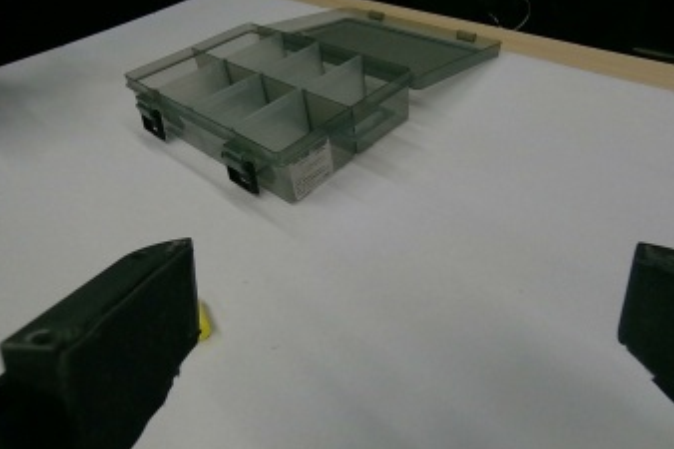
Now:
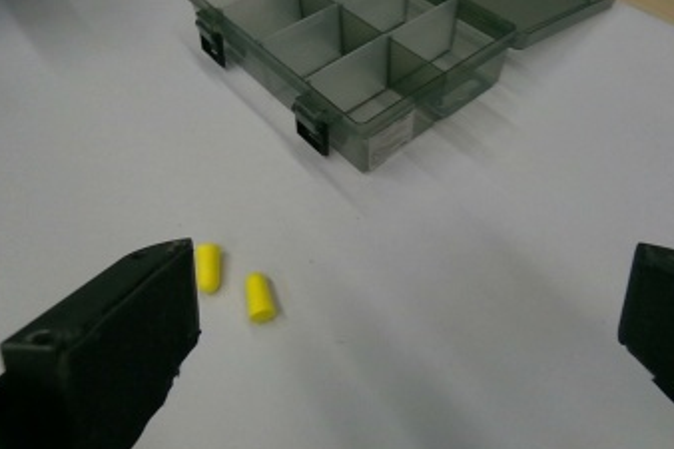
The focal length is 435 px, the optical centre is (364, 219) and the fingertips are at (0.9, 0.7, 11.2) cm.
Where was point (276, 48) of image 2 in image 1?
[205, 110]
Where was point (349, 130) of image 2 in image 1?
[271, 162]
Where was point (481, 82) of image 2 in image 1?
[386, 113]
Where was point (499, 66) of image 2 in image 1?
[405, 106]
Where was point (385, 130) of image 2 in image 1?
[304, 159]
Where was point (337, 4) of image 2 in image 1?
[259, 74]
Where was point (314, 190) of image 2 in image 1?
[247, 224]
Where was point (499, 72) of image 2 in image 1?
[407, 111]
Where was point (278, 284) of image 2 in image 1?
[213, 306]
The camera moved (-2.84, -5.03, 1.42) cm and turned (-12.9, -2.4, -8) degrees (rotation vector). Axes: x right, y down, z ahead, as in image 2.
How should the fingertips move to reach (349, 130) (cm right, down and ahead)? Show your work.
Same point in image 1: (271, 162)
Lens distortion: small
With the camera's turn undone = (271, 162) rotated by (12.9, 2.4, 8) degrees = (301, 47)
Parallax in y = 47 - 130 = -83 px
Pixels from centre = 47 - 219 = -172 px
Depth = (focal length × move down - pixels from centre × move ahead) / parallax = (435 × (-5.03) - (-172) × 1.42) / (-83) = (-2188.05 - (-244.24)) / (-83) = -1943.81 / (-83) = 23.4 cm
Right of the camera = (x - centre x) × depth / focal length = (349 - 364) × 23.4 / 435 = -0.8 cm
Down from the camera = (y - centre y) × depth / focal length = (130 - 219) × 23.4 / 435 = -4.8 cm
From the fingertips = (right, down, depth) - fingertips = (-0.8, -4.8, 23.4) - (0.9, 0.7, 11.2) = (-1.7, -5.5, 12.2) cm
Between the fingers? no
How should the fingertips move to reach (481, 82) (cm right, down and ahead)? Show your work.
Same point in image 1: (386, 113)
Lens distortion: small
With the camera's turn undone = (386, 113) rotated by (12.9, 2.4, 8) degrees = (430, 7)
Parallax in y = 7 - 82 = -75 px
Pixels from centre = 7 - 219 = -212 px
Depth = (focal length × move down - pixels from centre × move ahead) / parallax = (435 × (-5.03) - (-212) × 1.42) / (-75) = (-2188.05 - (-301.04)) / (-75) = -1887.01 / (-75) = 25.2 cm
Right of the camera = (x - centre x) × depth / focal length = (481 - 364) × 25.2 / 435 = 6.8 cm
Down from the camera = (y - centre y) × depth / focal length = (82 - 219) × 25.2 / 435 = -7.9 cm
From the fingertips = (right, down, depth) - fingertips = (6.8, -7.9, 25.2) - (0.9, 0.7, 11.2) = (5.9, -8.6, 14.0) cm
Between the fingers? no
